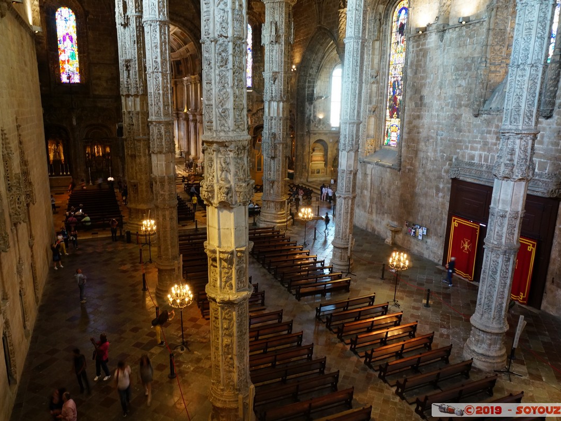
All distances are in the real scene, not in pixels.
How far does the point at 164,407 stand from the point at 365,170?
53.7 feet

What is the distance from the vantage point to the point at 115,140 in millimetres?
31506

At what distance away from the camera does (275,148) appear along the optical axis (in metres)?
21.8

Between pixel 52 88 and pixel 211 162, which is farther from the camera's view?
pixel 52 88

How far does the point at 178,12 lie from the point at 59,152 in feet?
44.8

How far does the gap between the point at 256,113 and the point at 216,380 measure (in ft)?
94.2

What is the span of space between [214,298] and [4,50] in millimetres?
10202

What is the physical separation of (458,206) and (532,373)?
7.47m

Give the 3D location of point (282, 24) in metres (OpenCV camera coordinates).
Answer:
(0.10, -9.17, 20.41)

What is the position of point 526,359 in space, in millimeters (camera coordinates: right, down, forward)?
(6794, 4101, 11478)

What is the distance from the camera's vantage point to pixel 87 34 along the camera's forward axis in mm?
29060

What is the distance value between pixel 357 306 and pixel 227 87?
32.4ft

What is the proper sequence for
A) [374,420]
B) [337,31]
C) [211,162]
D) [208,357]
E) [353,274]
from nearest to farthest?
1. [211,162]
2. [374,420]
3. [208,357]
4. [353,274]
5. [337,31]

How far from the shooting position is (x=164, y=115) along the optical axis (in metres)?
13.3

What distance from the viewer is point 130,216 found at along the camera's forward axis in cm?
2141

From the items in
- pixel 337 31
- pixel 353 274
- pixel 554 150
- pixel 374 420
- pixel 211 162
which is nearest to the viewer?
pixel 211 162

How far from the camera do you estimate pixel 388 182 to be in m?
20.7

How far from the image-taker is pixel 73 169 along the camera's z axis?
30.9 metres

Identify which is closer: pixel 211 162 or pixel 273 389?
pixel 211 162

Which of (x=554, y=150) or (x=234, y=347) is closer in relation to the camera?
(x=234, y=347)

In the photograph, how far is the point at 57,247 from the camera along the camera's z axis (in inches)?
663

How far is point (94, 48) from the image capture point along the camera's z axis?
29.4m

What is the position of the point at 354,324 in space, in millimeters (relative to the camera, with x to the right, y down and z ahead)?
(2184, 3369, 12206)
